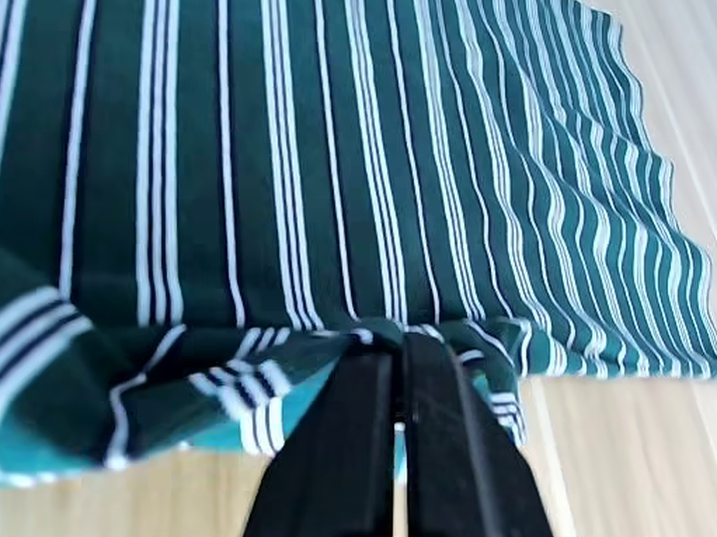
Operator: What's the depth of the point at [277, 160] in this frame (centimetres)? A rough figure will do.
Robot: 17
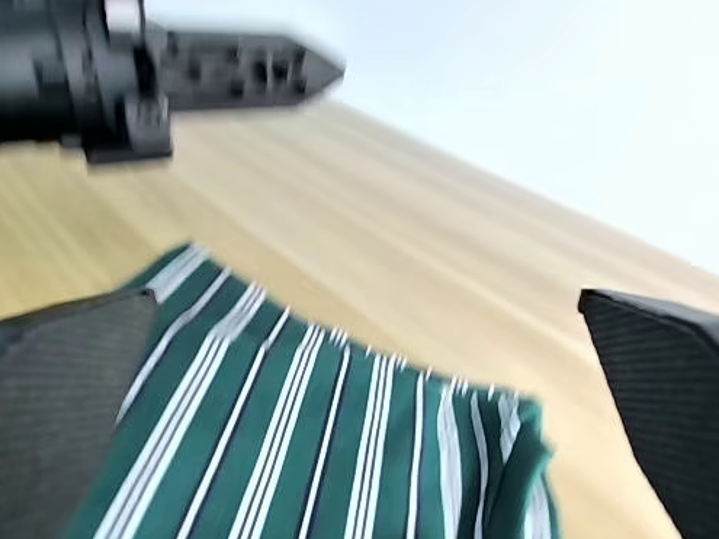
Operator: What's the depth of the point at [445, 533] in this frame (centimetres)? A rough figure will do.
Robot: 18
